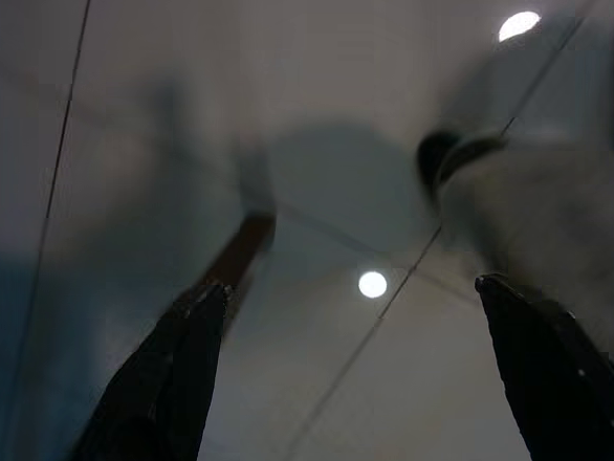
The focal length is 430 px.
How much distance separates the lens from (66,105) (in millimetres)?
655

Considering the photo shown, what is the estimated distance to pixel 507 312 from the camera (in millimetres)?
98

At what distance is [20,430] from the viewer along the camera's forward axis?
0.905 m

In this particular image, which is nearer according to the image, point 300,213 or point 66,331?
point 300,213

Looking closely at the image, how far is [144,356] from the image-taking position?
0.075 meters

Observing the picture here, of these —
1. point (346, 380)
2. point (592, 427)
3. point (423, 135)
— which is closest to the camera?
point (592, 427)

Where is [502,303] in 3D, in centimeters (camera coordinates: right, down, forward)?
(4.6, 1.7, 10.0)

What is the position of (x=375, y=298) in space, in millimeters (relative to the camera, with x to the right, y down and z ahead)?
(113, 111, 701)

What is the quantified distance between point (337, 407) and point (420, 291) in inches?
11.47

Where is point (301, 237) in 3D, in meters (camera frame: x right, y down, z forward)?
(-0.009, 0.011, 0.682)

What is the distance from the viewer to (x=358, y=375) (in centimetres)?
77.1

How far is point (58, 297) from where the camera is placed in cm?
83.4

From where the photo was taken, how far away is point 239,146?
633mm

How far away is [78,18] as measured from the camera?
23.78 inches

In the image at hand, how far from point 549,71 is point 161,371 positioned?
25.41 inches

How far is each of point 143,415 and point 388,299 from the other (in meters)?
0.659

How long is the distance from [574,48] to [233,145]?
479 mm

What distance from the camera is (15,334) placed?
2.803ft

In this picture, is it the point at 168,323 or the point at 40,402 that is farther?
the point at 40,402

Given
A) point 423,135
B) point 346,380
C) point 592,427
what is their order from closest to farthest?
point 592,427
point 423,135
point 346,380

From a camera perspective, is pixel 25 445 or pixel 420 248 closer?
pixel 420 248
